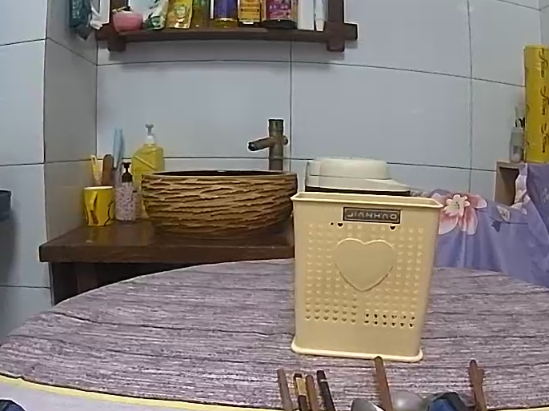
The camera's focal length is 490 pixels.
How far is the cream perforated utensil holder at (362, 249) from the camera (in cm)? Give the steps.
Real size ≈ 12.9 cm
Edge pixels: (294, 272), (429, 280)
Apparent size = √((429 − 294)² + (280 − 272)²) = 135 px
Depth = focal length × real size / apparent size = 490 × 12.9 / 135 = 46.8 cm
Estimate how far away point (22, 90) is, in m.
1.034
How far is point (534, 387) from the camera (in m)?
0.376
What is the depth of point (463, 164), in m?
1.427
